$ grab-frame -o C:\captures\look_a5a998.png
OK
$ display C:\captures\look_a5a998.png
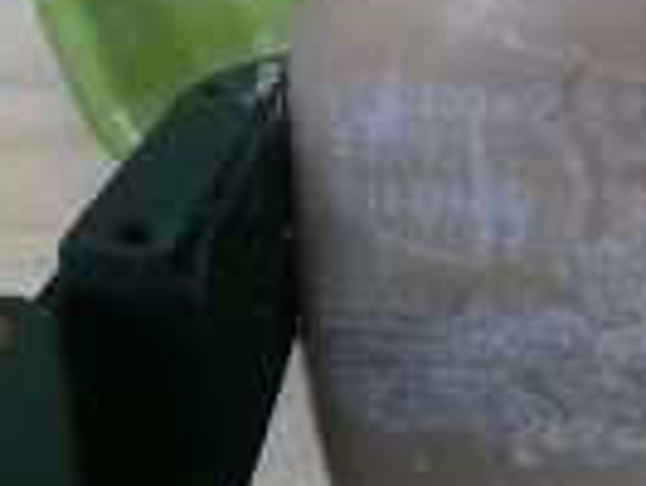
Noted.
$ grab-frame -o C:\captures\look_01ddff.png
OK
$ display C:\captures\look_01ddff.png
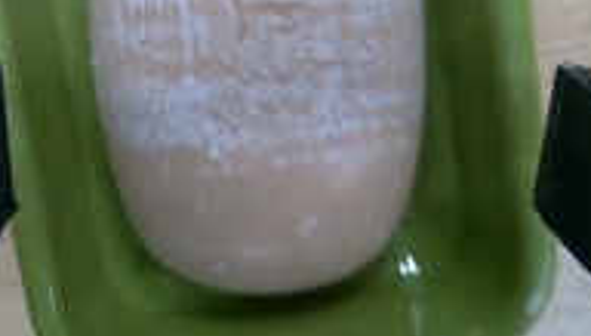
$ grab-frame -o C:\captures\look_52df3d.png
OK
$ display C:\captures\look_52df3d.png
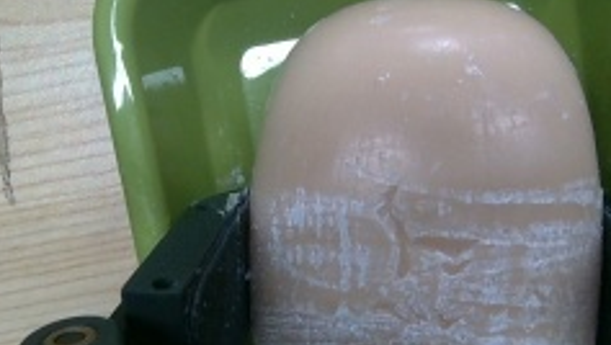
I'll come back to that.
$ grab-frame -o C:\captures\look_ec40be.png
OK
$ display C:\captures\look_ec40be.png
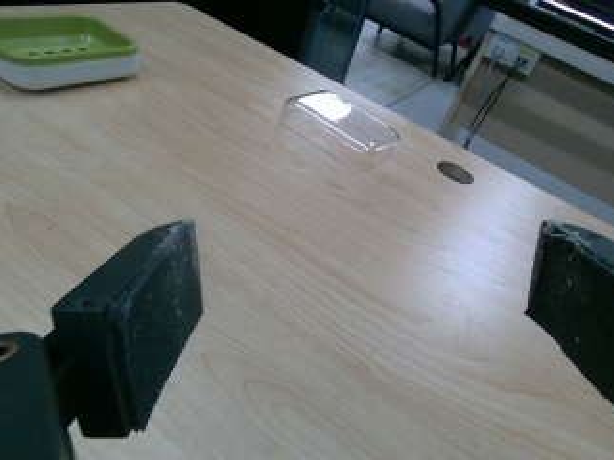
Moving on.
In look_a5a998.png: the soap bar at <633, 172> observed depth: 7.2 centimeters
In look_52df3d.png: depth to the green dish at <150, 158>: 9.4 centimeters
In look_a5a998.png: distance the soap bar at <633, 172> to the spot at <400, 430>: 2.7 centimeters
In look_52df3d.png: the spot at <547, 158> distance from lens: 7.4 centimeters
